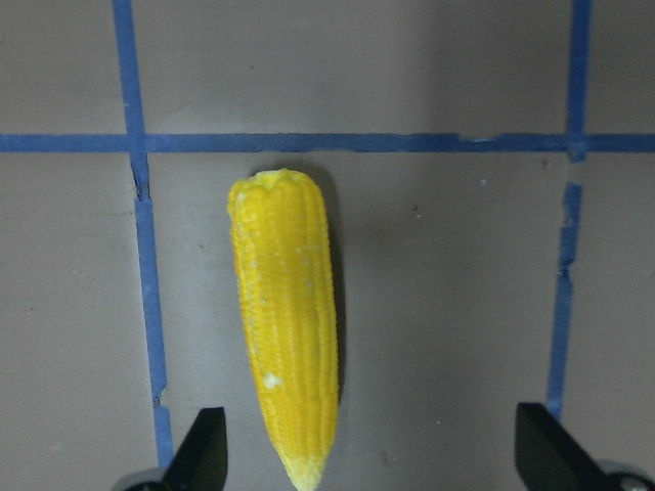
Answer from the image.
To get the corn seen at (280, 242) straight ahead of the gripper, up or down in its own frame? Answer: up
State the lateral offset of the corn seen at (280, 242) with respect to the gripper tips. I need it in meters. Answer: 0.037 m left
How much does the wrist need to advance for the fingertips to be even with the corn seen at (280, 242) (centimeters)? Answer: approximately 7.3 cm
